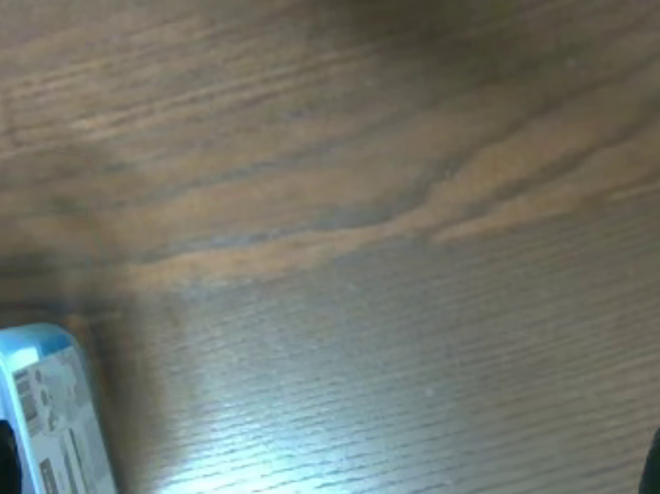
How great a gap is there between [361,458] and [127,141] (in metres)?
0.171

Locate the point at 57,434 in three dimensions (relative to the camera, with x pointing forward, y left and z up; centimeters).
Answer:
(23.1, 10.0, -6.9)

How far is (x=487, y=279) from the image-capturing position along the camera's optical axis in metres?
0.269

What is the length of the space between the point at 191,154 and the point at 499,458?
0.608 ft

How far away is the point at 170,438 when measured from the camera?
0.275 meters

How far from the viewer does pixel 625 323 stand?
0.266 m

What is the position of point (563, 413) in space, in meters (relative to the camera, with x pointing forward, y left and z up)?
(0.267, -0.099, -0.071)

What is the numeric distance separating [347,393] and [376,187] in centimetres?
8.9

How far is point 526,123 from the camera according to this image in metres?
0.268

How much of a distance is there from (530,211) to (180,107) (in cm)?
15.7

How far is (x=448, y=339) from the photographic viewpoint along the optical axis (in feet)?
0.884

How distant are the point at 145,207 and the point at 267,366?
0.087 m

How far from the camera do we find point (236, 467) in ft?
0.897

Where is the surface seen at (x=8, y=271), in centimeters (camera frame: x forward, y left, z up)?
(27.8, 14.2, -1.1)

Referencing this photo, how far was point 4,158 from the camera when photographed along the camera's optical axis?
27.7 cm

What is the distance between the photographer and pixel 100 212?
27.6 cm

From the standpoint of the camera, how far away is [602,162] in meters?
0.266

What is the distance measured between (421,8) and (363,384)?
0.163 metres
